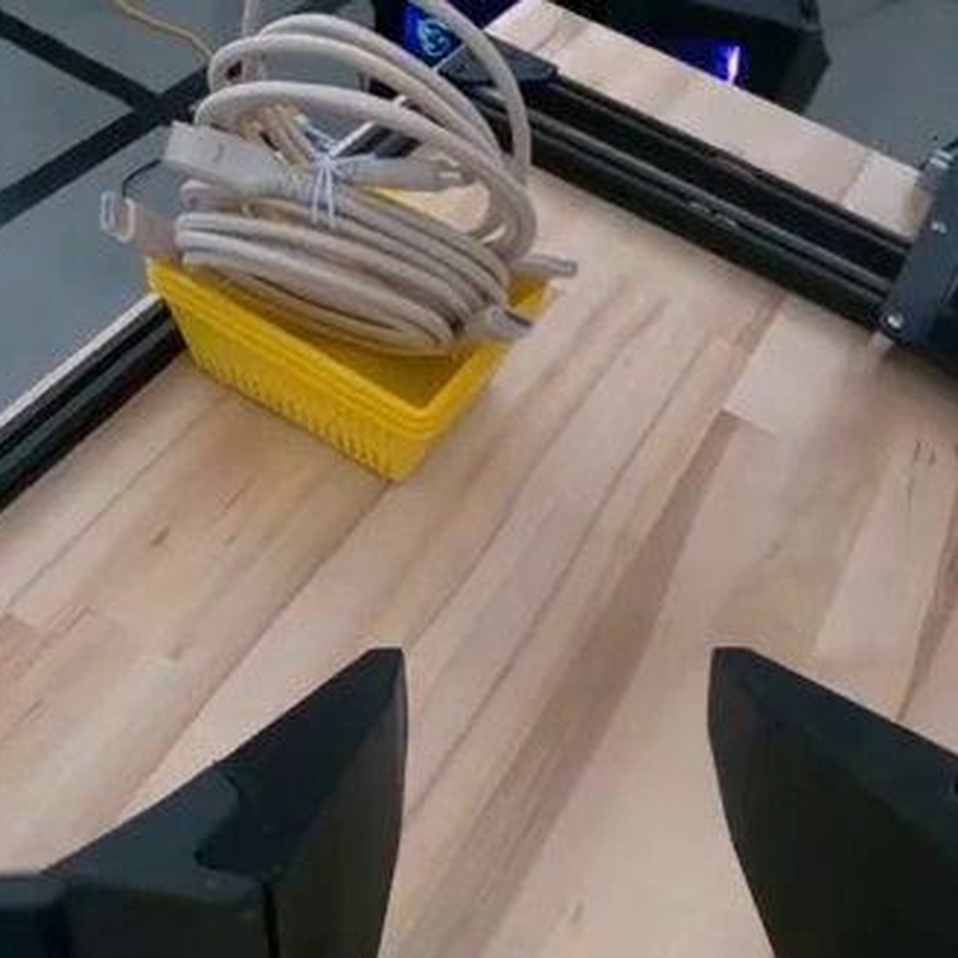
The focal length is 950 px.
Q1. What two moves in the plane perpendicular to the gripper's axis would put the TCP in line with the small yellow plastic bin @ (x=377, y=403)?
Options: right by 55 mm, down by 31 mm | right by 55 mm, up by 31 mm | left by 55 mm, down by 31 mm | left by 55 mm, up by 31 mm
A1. left by 55 mm, down by 31 mm

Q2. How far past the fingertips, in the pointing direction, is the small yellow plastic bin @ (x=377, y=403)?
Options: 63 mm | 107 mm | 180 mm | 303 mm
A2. 303 mm

